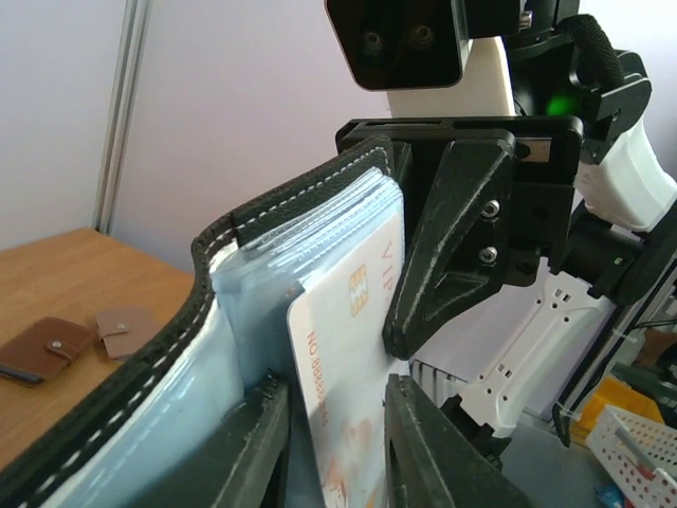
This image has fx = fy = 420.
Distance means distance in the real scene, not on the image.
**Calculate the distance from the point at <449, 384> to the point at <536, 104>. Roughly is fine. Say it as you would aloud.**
Sixty-six centimetres.

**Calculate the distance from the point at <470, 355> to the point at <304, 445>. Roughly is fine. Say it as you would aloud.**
Eighty centimetres.

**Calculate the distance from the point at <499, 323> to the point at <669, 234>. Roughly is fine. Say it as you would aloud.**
Forty-one centimetres.

